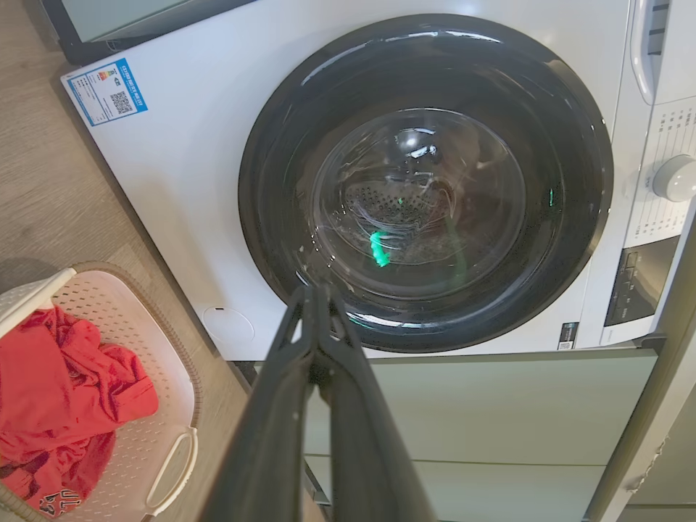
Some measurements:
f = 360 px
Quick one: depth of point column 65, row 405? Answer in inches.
Point column 65, row 405 sits about 15.7 in away.
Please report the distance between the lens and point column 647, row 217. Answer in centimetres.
Approximately 46.5 cm.
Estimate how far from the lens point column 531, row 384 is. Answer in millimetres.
About 712 mm from the camera.
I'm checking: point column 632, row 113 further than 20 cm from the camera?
Yes.
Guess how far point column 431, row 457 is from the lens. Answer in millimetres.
I'd say 943 mm.
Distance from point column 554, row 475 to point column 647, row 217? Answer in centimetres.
Around 73.9 cm.
